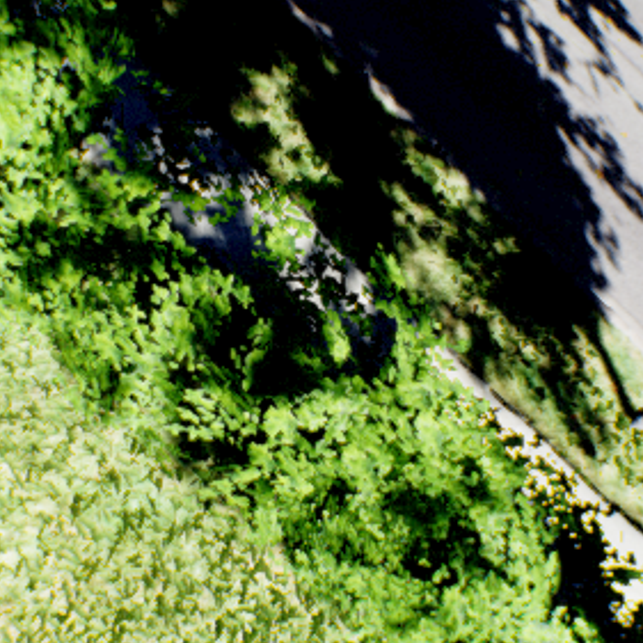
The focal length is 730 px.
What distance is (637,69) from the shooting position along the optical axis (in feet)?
36.9

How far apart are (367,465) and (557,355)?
12.5 ft

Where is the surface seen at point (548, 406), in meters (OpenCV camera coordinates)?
(1.93, 0.72, 6.46)

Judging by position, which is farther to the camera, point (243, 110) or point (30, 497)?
point (243, 110)

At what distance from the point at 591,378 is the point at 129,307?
15.6 ft

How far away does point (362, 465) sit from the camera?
11.8 ft

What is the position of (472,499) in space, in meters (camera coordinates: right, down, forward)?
(0.87, 1.04, 4.37)

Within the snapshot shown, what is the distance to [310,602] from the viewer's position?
4.53 meters

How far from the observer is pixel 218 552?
14.5 ft

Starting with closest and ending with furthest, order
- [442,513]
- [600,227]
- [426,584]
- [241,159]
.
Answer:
[442,513], [426,584], [241,159], [600,227]

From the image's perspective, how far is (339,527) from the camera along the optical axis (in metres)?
4.18

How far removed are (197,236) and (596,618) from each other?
350cm

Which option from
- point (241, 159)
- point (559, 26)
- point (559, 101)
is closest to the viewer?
point (241, 159)

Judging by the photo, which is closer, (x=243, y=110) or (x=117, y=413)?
(x=117, y=413)

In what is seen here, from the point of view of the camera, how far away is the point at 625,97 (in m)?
10.6

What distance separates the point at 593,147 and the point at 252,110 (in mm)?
5083

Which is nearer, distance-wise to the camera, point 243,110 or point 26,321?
point 26,321

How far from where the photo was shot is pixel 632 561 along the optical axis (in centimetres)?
436

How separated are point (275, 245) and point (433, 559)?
1.99 metres

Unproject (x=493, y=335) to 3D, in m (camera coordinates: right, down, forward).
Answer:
(1.48, 0.11, 6.52)

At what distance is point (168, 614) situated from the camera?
4090mm

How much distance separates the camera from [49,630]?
373 centimetres

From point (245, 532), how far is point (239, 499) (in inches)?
11.4
